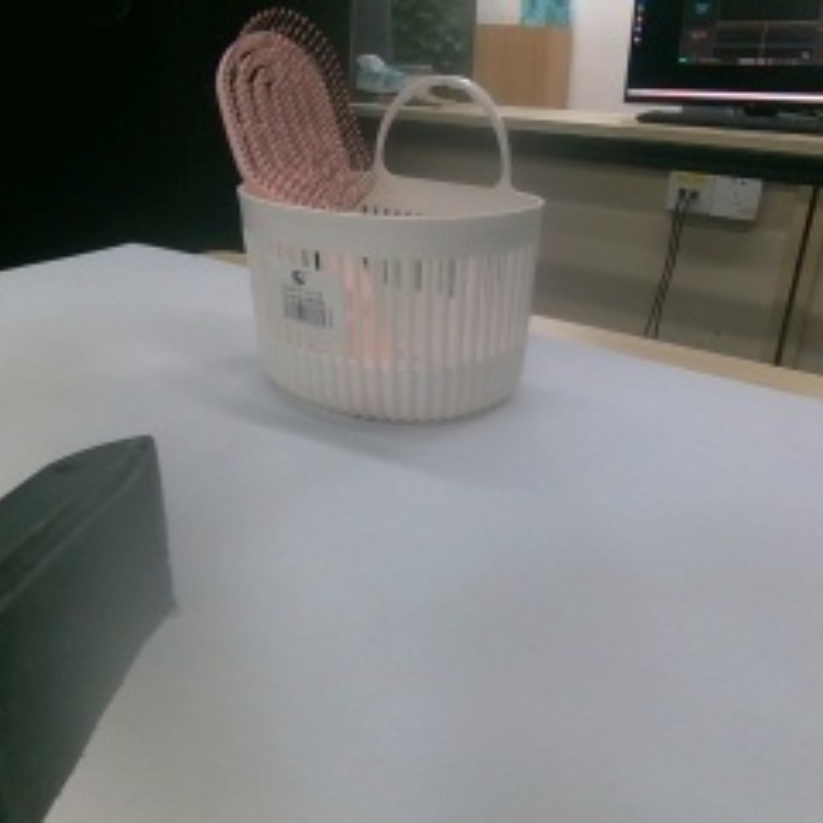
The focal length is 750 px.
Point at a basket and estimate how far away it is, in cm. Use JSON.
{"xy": [392, 282], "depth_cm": 32.8}
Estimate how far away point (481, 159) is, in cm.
161.0
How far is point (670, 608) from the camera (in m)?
0.24
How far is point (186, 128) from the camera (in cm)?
141.9
